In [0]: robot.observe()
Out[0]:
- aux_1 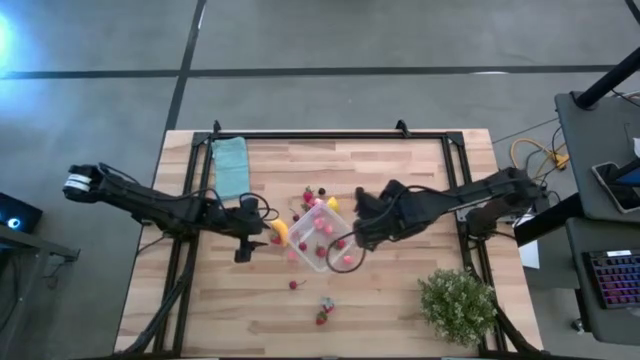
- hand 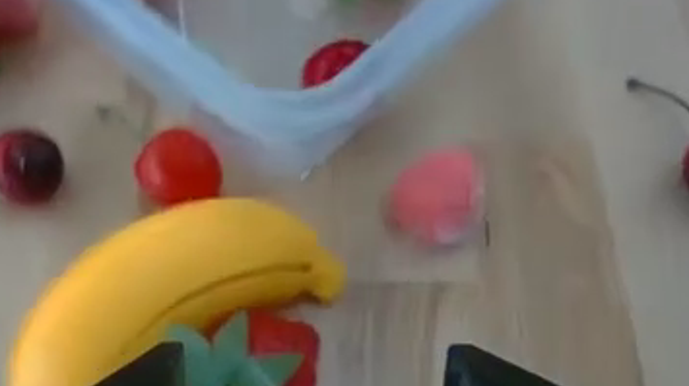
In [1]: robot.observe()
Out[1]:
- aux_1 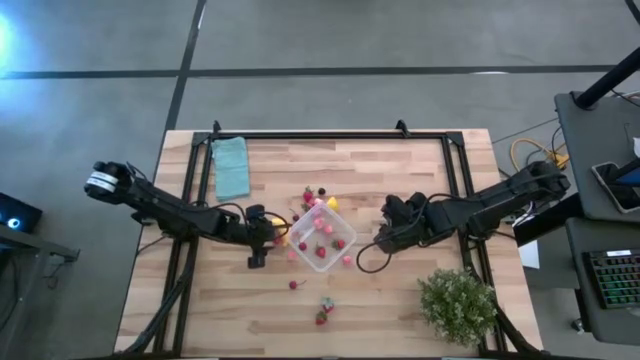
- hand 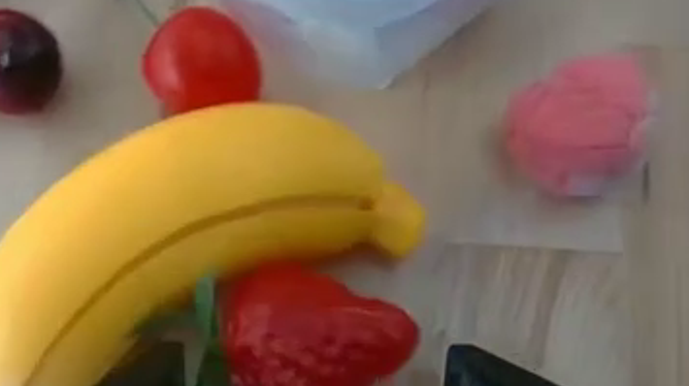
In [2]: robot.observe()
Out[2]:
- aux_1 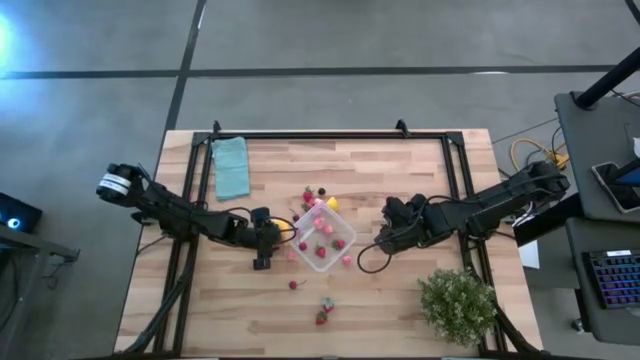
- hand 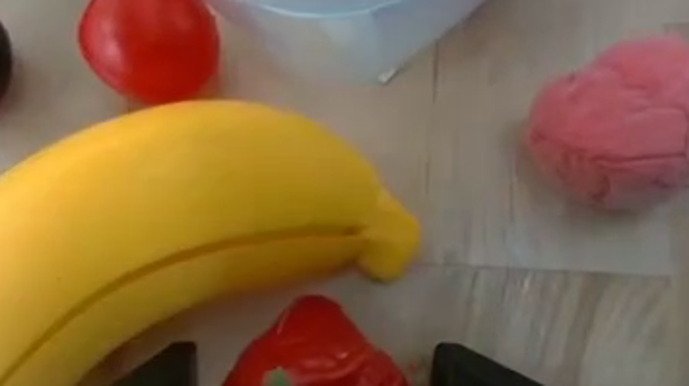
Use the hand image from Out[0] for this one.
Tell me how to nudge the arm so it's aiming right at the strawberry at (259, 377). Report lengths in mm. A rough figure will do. Left 10 mm, down 22 mm.
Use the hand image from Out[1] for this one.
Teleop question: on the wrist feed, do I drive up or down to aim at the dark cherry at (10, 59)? Up.
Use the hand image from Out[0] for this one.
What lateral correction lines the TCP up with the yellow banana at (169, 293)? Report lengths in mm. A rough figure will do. Left 33 mm.
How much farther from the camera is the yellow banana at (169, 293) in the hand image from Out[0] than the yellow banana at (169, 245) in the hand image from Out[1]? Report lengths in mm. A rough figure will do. 46 mm.
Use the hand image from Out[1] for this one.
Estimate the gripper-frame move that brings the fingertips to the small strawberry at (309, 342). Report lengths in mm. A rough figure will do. Left 1 mm, up 4 mm, forward 2 mm.
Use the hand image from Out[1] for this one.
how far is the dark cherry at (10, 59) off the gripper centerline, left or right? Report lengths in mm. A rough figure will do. Left 65 mm.
